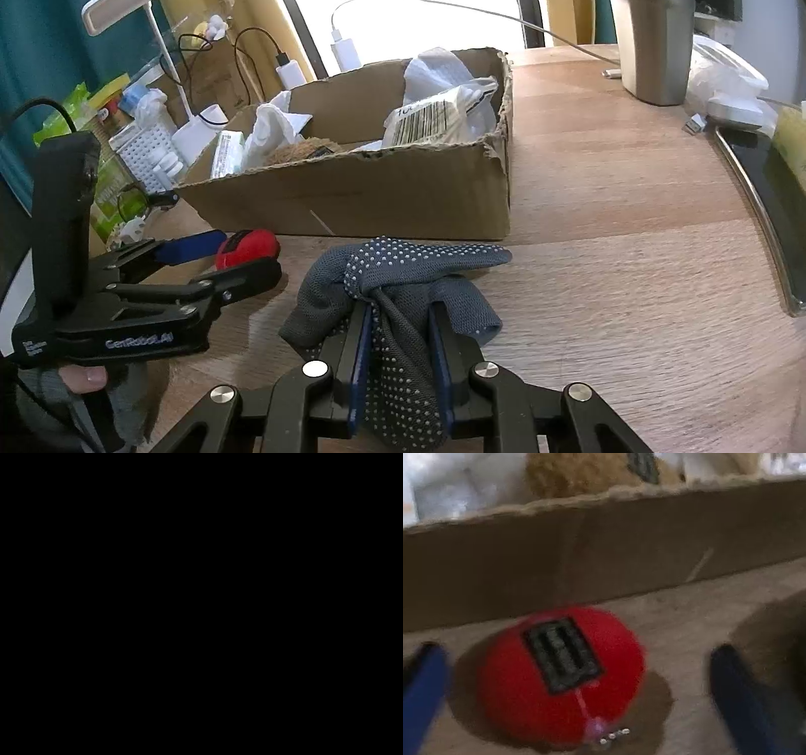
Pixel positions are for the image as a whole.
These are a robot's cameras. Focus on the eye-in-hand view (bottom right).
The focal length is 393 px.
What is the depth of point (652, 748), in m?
0.116
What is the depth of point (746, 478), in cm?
10.0
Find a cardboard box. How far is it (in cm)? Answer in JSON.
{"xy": [513, 556], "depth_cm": 10.3}
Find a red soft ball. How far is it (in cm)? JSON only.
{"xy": [560, 684], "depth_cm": 10.1}
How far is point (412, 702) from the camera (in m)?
0.085
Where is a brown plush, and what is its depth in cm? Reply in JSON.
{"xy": [578, 459], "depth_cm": 13.3}
